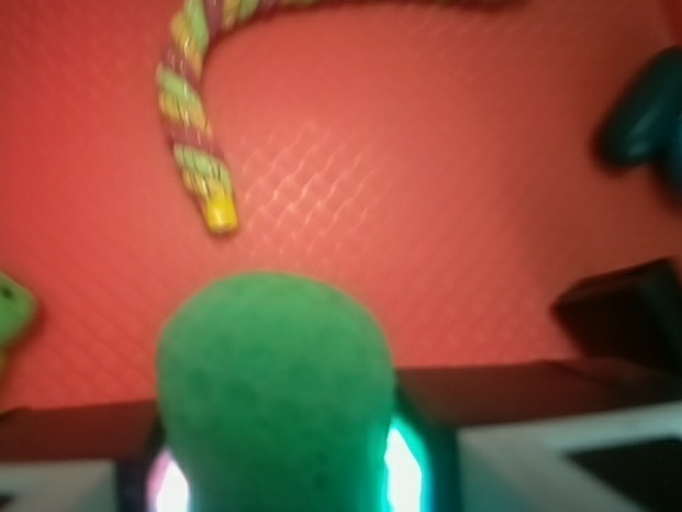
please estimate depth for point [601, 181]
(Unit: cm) 21.8cm or so.
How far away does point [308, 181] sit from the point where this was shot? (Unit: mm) Roughly 196mm.
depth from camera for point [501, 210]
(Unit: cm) Somewhere near 20.8cm.
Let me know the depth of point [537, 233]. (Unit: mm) About 210mm.
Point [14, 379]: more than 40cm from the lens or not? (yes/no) no
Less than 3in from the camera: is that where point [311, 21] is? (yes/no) no
